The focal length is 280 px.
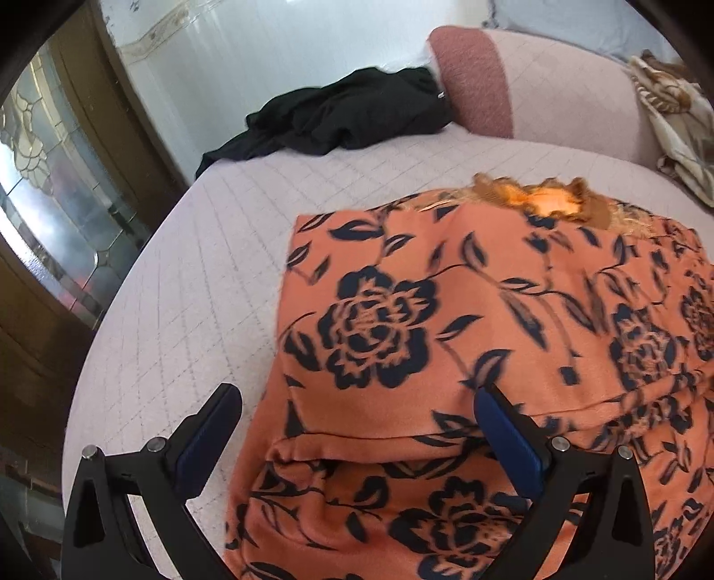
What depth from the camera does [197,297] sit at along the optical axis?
23.9 centimetres

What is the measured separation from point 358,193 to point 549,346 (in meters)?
0.217

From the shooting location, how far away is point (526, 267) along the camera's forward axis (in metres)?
0.146

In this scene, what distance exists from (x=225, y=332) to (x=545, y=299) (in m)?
0.231

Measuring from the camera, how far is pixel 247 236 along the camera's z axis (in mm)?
267

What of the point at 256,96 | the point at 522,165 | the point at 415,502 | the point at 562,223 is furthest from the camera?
the point at 256,96

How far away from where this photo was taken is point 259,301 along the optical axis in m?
0.215

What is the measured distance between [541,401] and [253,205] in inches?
13.15

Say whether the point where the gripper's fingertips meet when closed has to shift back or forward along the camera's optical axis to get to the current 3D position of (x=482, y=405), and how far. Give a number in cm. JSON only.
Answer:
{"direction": "back", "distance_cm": 3.2}

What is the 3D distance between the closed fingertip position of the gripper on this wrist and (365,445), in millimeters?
33

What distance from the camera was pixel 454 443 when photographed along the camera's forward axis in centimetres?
11.0

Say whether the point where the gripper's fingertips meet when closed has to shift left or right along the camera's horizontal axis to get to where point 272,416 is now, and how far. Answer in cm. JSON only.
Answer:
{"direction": "left", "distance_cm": 4.7}

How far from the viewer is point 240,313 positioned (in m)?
0.212

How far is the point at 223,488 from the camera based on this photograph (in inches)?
5.17

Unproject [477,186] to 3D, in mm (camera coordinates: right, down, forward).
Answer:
(109, -110, 213)

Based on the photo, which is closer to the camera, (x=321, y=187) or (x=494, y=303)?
(x=494, y=303)

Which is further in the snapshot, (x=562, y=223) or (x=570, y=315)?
(x=562, y=223)

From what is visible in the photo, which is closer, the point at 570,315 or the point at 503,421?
the point at 503,421

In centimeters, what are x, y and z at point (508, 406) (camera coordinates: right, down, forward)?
(5.5, 3.6, 8.5)

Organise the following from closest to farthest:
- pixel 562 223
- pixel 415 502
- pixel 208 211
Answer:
pixel 415 502 → pixel 562 223 → pixel 208 211

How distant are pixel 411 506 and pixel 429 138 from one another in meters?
0.402

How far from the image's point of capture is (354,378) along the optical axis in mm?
143

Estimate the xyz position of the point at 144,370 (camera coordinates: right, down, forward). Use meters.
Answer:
(-0.208, 0.061, 0.206)

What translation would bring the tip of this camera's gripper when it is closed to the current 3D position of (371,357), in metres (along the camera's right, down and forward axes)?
(0.009, -0.009, 0.015)

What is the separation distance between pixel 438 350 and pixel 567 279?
0.328 ft

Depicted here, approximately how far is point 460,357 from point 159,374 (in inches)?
9.62

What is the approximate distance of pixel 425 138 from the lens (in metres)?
0.322
